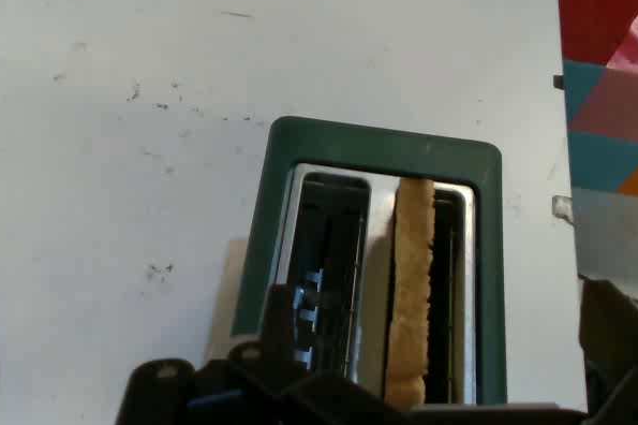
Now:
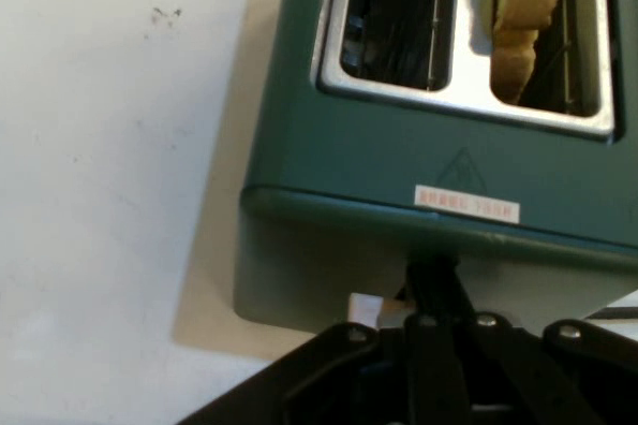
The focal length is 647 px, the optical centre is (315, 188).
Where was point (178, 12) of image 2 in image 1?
[170, 267]
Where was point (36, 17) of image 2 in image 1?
[52, 280]
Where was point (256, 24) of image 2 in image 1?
[235, 273]
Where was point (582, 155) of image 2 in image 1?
out of view
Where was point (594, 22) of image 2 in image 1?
[462, 376]
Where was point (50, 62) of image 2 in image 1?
[62, 322]
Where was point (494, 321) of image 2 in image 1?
out of view
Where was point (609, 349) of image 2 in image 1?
out of view
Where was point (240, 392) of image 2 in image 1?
on the gripper
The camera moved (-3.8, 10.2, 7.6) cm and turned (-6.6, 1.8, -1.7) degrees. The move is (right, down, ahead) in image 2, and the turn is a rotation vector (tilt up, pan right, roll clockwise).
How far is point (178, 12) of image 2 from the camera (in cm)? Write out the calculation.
Same point in image 1: (170, 267)
Lens distortion: small
Without the rotation = (170, 267) rotated by (6.6, -1.8, 1.7) degrees = (148, 188)
Parallax in y = 188 - 12 = 176 px
Pixels from centre = 188 - 188 = 0 px
Depth = (focal length · move down - pixels from centre · move ahead) / parallax = (647 · 10.2 - 0 · 7.6) / 176 = (6599.4 - 0) / 176 = 6599.4 / 176 = 37.5 cm
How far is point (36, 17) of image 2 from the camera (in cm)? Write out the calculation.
Same point in image 1: (52, 280)
Lens distortion: small
Without the rotation = (52, 280) rotated by (6.6, -1.8, 1.7) degrees = (29, 197)
Parallax in y = 197 - 17 = 180 px
Pixels from centre = 197 - 188 = 9 px
Depth = (focal length · move down - pixels from centre · move ahead) / parallax = (647 · 10.2 - 9 · 7.6) / 180 = (6599.4 - 68.4) / 180 = 6531 / 180 = 36.3 cm
